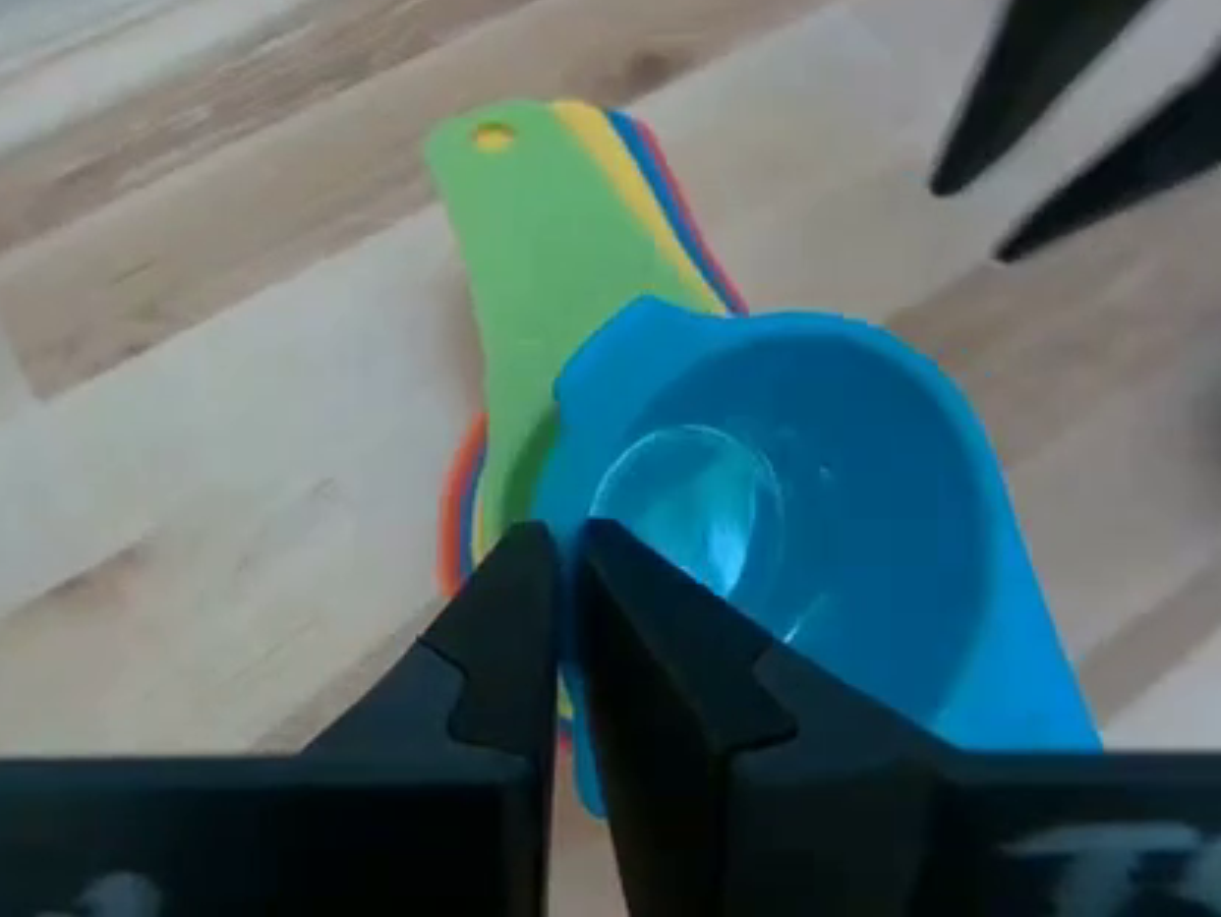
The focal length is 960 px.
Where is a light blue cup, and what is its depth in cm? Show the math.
Location: (771, 437)
Edge pixels: (567, 368), (1040, 596)
Size in pixels = √((1040 - 567)² + (596 - 368)²) = 525 px
Actual size ≈ 6.7 cm
Depth = focal length · actual size / size in pixels = 960 · 6.7 / 525 = 12.3 cm
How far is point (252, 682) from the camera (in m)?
0.231
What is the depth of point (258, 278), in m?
0.266
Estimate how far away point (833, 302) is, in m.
0.249
